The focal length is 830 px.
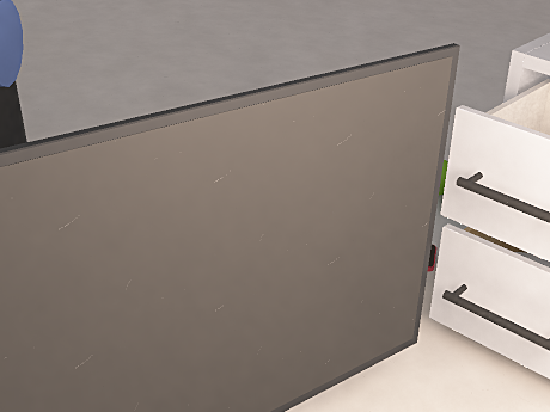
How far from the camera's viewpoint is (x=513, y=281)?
37.92 inches

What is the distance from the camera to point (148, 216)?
2.077 feet

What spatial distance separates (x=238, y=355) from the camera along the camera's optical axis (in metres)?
0.763

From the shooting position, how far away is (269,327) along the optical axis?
77.3 centimetres

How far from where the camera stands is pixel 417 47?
6.784 feet

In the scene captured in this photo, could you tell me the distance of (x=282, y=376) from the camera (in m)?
0.817

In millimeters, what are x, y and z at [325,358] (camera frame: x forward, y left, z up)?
(847, -52, -156)

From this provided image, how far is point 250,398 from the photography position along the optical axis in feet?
2.626

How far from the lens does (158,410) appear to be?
0.731 metres

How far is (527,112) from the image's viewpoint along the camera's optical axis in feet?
3.459

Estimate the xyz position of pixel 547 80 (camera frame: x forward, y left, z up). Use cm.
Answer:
(107.8, -36.1, 16.7)

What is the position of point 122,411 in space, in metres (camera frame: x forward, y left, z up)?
(0.705, 0.126, -0.171)
